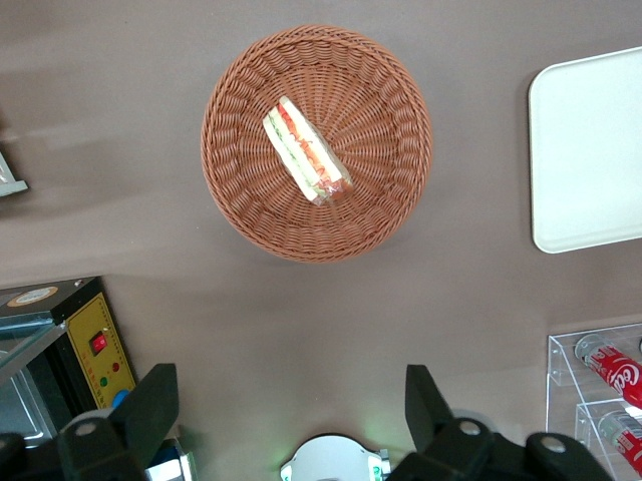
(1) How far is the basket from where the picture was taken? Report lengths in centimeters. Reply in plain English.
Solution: The camera is 53.8 centimeters from the basket.
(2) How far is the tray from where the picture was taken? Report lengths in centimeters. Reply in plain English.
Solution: The camera is 54.5 centimeters from the tray.
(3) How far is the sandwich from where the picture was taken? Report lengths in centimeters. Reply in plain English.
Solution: The camera is 44.7 centimeters from the sandwich.
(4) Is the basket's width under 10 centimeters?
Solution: nope
